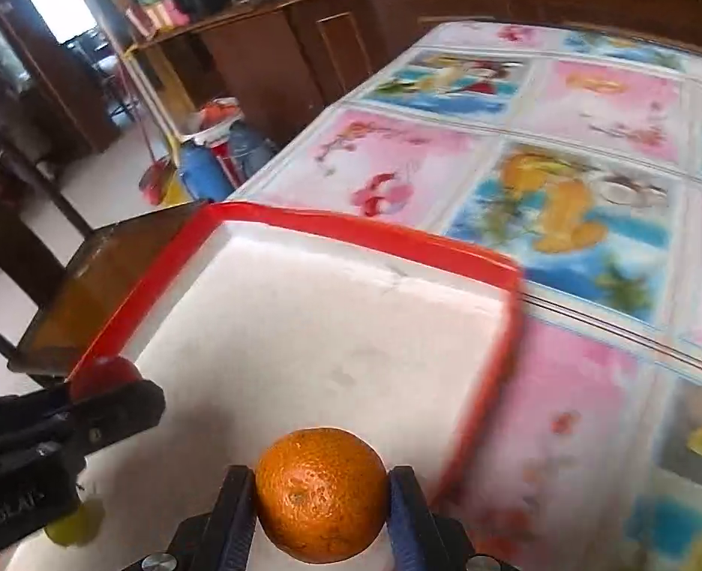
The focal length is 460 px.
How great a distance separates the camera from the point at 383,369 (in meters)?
0.204

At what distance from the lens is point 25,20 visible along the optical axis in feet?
7.599

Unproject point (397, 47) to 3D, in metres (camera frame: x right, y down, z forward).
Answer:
(0.147, -0.719, 1.255)

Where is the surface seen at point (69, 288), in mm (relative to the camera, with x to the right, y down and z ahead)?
(-610, -13, 876)

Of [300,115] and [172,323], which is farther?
[300,115]

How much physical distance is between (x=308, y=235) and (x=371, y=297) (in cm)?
5.4

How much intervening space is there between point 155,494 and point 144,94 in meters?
1.998

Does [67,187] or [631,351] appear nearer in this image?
[631,351]

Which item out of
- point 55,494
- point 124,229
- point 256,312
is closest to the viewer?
point 55,494

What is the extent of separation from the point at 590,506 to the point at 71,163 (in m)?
4.035

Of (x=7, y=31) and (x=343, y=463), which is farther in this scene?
(x=7, y=31)

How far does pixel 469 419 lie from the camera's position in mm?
151

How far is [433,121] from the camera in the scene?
0.346 m

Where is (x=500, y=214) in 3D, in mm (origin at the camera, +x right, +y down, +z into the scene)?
(87, -43, 257)

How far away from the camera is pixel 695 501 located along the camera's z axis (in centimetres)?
12.6

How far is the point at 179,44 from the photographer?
5.628 feet

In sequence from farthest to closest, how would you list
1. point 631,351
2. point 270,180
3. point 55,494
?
1. point 270,180
2. point 631,351
3. point 55,494

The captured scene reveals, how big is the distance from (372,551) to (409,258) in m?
0.136

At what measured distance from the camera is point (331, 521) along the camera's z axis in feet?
0.310

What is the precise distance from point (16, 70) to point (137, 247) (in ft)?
11.000

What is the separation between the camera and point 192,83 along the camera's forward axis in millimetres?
1825

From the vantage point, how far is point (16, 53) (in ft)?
8.007

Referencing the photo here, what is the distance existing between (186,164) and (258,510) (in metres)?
1.629
